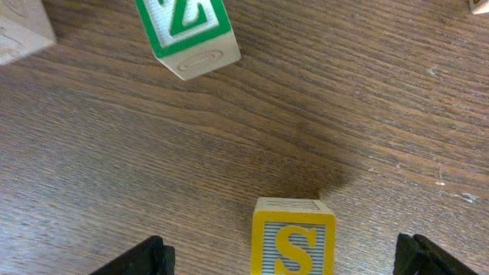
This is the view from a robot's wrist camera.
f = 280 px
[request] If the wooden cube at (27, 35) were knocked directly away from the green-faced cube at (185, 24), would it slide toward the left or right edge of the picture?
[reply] left
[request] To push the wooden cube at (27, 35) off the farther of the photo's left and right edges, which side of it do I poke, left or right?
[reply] left
